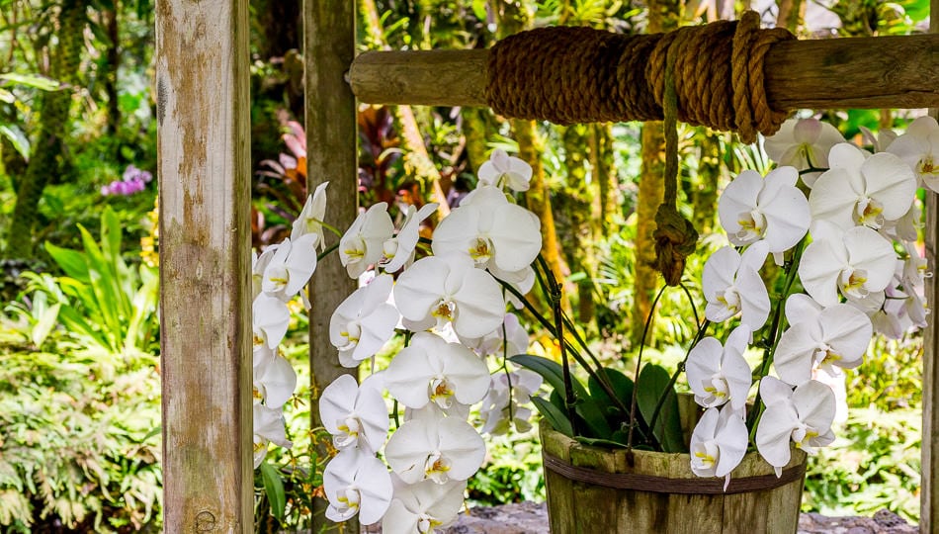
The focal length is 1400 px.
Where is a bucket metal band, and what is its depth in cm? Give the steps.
Position in the image: (671, 483)
Opposite edges: (545, 467), (802, 479)
Size in the image = sqrt((802 - 545)**2 + (479 - 467)**2) = 257 px
Real size ~ 26.9 cm
Distance from the camera = focal length * real size / size in the image = 1400 * 26.9 / 257 = 146.5 cm
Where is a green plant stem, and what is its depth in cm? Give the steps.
Position in the image: (774, 333)
Opposite edges: (750, 440), (804, 236)
Size in the image = sqrt((804 - 750)**2 + (440 - 236)**2) = 211 px
Real size ~ 22.5 cm
Distance from the camera = focal length * real size / size in the image = 1400 * 22.5 / 211 = 149.3 cm
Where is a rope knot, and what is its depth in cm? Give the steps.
Position in the image: (673, 243)
Opposite edges: (671, 206), (673, 285)
Size in the image = sqrt((673 - 671)**2 + (285 - 206)**2) = 79 px
Real size ~ 8.3 cm
Distance from the camera = focal length * real size / size in the image = 1400 * 8.3 / 79 = 147.1 cm
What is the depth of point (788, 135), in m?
1.644
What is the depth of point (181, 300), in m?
1.392
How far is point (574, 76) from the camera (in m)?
1.686
